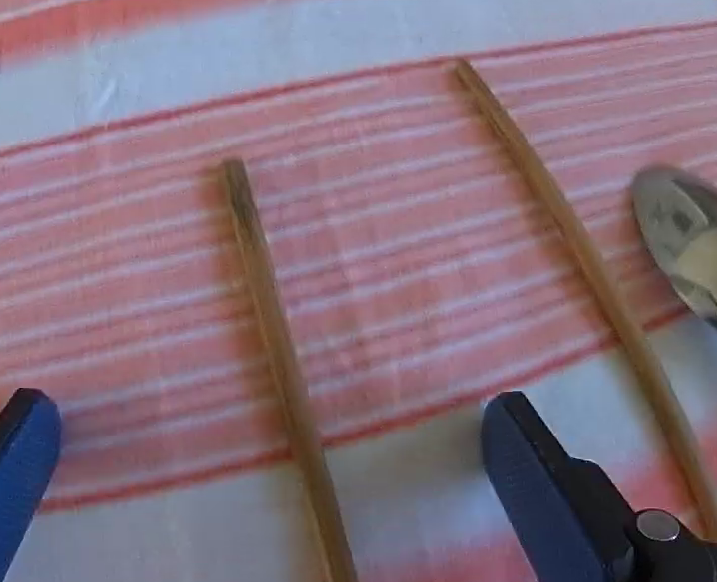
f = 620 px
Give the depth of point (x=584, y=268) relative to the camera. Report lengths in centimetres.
roughly 13.6 centimetres
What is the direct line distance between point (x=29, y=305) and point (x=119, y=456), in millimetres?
roughly 37 millimetres
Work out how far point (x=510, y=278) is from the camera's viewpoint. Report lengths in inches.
roughly 5.2 inches
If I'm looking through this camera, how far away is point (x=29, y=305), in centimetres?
roughly 11.5 centimetres
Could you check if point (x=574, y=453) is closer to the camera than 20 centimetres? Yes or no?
yes
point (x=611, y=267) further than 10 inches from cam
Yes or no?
no
